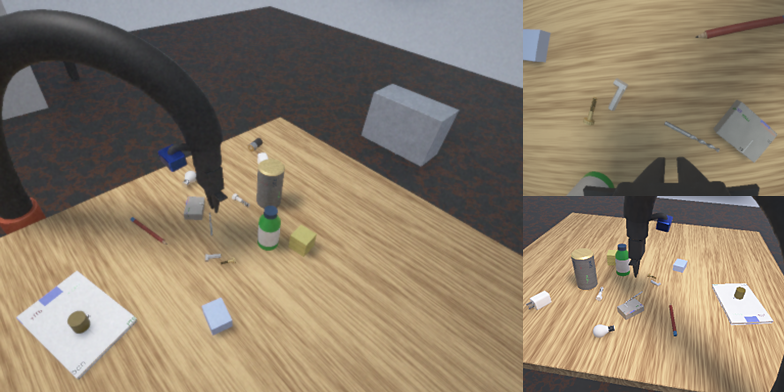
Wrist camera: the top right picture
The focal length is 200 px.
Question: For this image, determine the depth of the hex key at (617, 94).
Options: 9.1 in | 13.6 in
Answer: 9.1 in

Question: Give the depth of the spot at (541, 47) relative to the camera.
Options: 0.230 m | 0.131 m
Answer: 0.230 m

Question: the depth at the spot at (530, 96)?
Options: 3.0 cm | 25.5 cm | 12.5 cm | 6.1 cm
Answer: 25.5 cm

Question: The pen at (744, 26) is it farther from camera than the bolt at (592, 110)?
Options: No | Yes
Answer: No

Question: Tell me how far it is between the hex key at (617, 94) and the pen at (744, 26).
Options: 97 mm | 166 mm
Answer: 166 mm

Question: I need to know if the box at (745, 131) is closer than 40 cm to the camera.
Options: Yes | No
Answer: Yes

